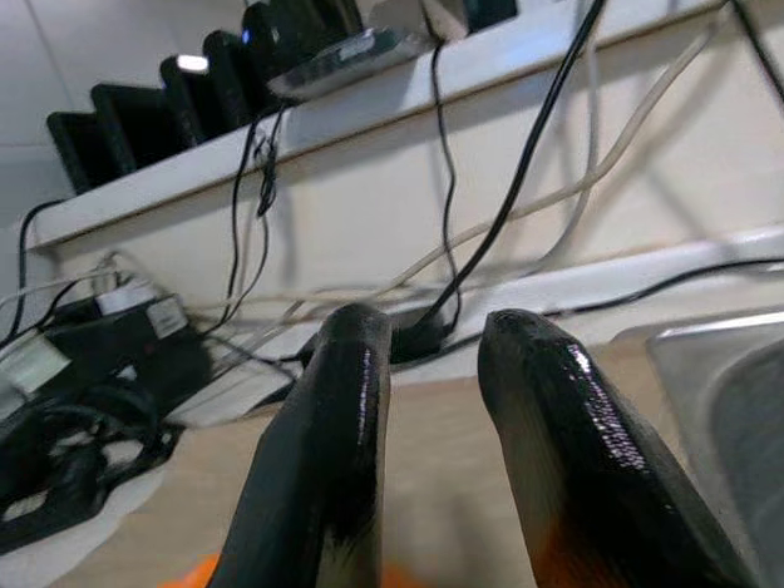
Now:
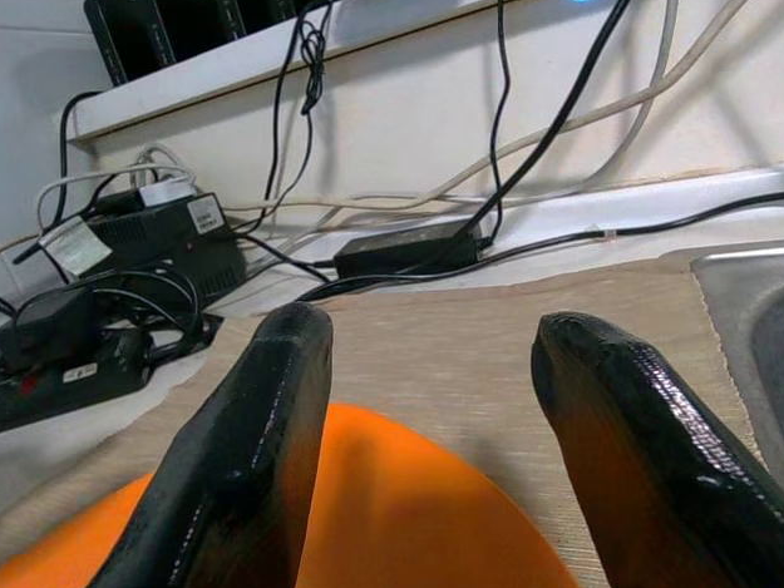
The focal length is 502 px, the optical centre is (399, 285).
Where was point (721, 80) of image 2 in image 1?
[653, 162]
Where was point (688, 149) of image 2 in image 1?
[631, 227]
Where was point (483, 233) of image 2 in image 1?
[445, 320]
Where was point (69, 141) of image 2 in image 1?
[29, 250]
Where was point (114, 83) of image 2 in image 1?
[77, 191]
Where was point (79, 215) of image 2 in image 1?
[36, 327]
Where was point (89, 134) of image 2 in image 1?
[51, 242]
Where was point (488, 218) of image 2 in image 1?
[449, 304]
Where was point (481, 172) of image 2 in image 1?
[437, 260]
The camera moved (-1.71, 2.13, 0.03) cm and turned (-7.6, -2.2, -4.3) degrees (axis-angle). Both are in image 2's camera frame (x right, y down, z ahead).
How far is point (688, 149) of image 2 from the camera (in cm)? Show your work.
Match in image 1: (631, 227)
Lens distortion: small
With the camera's turn undone = (631, 227) rotated by (7.6, 2.2, 4.3) degrees = (667, 176)
Shift in y = 176 - 149 = 27 px
Pixels from centre = 176 - 285 = -109 px
Depth = (focal length · move down - pixels from centre · move ahead) / shift = (502 · 2.13 - (-109) · 0.03) / 27 = (1069.26 - (-3.27)) / 27 = 1072.53 / 27 = 39.7 cm
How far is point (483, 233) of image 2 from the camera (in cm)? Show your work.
Match in image 1: (445, 320)
Lens distortion: small
With the camera's turn undone = (445, 320) rotated by (7.6, 2.2, 4.3) degrees = (464, 257)
Shift in y = 257 - 233 = 24 px
Pixels from centre = 257 - 285 = -28 px
Depth = (focal length · move down - pixels from centre · move ahead) / shift = (502 · 2.13 - (-28) · 0.03) / 24 = (1069.26 - (-0.84)) / 24 = 1070.1 / 24 = 44.6 cm
